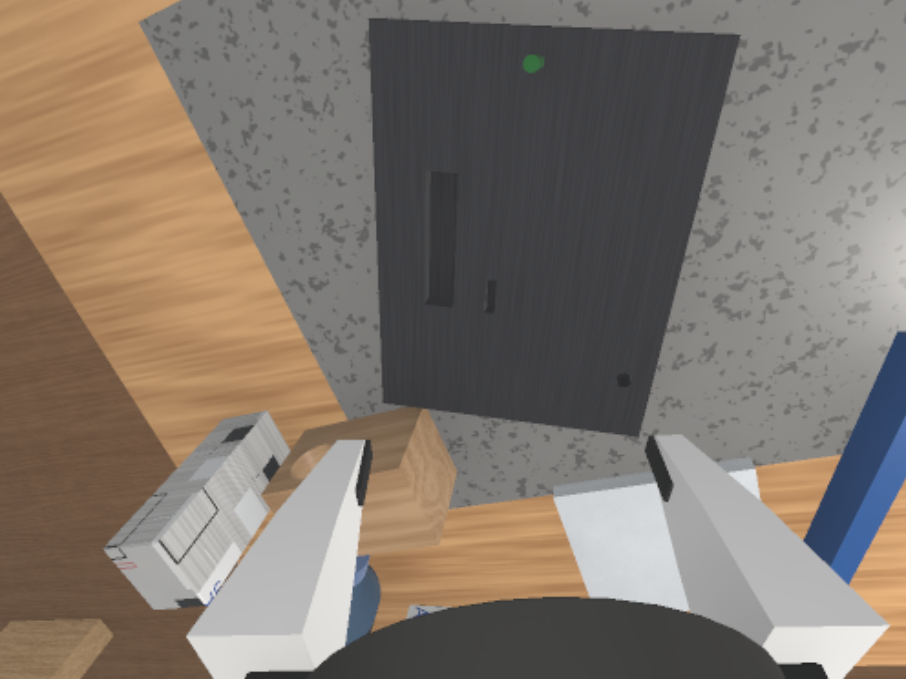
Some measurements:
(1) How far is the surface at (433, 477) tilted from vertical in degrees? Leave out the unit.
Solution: 0
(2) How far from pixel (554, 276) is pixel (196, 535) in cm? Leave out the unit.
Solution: 18.7
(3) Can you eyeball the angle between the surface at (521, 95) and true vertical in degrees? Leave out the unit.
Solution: 90
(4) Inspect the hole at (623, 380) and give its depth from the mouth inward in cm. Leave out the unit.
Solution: 0.8
